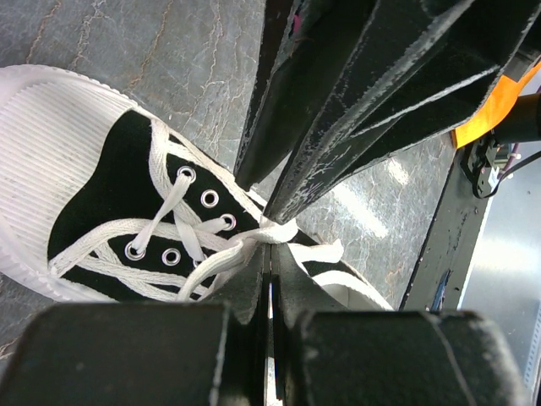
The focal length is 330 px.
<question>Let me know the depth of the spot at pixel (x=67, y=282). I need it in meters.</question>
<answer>0.135 m</answer>
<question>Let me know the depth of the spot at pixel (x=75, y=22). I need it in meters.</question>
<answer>0.165 m</answer>
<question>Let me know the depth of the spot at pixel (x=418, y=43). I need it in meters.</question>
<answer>0.067 m</answer>
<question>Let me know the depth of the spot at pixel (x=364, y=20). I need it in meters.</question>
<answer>0.110 m</answer>
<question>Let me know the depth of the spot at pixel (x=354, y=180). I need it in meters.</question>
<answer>0.301 m</answer>
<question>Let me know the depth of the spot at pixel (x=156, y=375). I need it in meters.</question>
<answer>0.031 m</answer>
